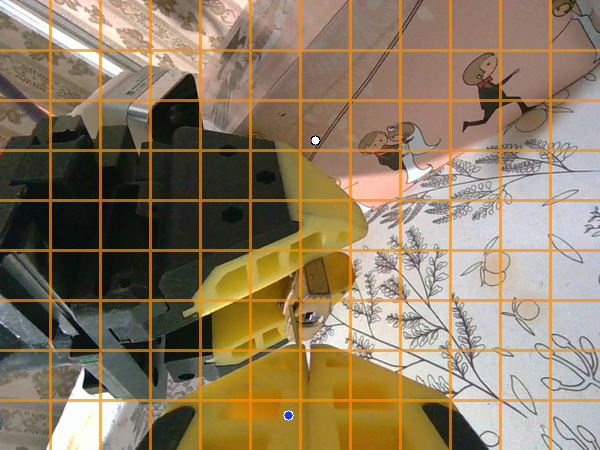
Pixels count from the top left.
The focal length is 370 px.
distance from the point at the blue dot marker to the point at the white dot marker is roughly 4.6 inches
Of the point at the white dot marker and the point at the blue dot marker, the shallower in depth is the point at the blue dot marker.
